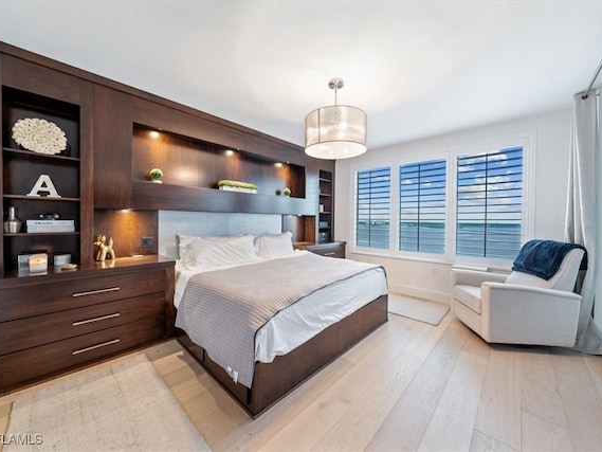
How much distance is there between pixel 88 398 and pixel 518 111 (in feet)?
16.4

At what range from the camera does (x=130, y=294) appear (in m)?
2.35

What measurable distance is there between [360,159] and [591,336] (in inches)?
150

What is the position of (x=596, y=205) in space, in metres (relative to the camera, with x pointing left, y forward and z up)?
(-2.92, 2.37, 0.20)

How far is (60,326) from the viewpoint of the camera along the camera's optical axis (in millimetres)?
2023

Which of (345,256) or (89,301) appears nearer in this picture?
(89,301)

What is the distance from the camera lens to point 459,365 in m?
2.12

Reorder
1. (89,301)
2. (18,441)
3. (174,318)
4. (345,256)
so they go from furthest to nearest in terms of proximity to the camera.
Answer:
1. (345,256)
2. (174,318)
3. (89,301)
4. (18,441)

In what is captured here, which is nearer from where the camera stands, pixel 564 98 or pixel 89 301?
pixel 89 301

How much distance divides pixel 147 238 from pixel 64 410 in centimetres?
170

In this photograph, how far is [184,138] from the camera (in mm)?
3212

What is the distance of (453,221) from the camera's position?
12.2 ft

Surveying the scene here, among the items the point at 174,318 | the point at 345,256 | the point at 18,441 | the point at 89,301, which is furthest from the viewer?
the point at 345,256

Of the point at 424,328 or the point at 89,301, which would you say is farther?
the point at 424,328

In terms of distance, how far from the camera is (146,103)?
8.85 ft

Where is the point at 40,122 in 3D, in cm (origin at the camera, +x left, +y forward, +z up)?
(225, 223, 90)

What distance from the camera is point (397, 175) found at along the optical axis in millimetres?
4310

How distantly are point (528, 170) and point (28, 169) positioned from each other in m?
5.42

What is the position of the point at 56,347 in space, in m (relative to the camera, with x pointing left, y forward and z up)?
(1.91, 2.01, -0.95)

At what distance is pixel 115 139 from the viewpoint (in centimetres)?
253

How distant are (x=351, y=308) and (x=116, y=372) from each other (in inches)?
80.9

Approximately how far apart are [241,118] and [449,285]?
382 cm

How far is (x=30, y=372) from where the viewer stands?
1910mm
